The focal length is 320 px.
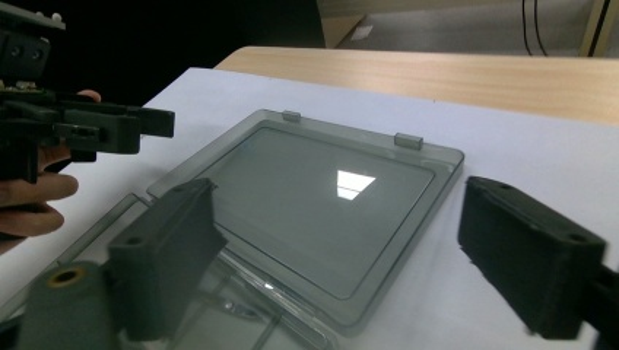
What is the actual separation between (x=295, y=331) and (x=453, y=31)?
57.40 inches

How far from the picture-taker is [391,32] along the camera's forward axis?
57.47 inches

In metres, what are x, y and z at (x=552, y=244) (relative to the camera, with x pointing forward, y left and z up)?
(0.063, -0.049, -0.014)

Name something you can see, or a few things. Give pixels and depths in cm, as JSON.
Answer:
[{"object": "lid", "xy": [321, 193], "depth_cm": 23.2}]

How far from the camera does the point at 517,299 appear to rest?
74 mm

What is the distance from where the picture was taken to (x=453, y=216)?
185 millimetres

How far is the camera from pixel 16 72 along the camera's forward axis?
0.22 m

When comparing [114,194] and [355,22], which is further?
[355,22]

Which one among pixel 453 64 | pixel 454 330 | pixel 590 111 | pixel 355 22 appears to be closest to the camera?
pixel 454 330

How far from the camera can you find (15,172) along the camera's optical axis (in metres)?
0.20

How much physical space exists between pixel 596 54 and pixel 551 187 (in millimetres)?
1365

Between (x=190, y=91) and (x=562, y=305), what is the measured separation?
0.45m

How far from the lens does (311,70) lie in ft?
1.34

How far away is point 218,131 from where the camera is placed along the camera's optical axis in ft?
1.11

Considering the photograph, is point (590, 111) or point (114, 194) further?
point (114, 194)

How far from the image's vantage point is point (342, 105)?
0.966ft

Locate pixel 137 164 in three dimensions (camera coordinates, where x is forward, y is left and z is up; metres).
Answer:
(0.354, 0.191, 0.012)

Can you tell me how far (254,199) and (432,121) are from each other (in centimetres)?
15.0
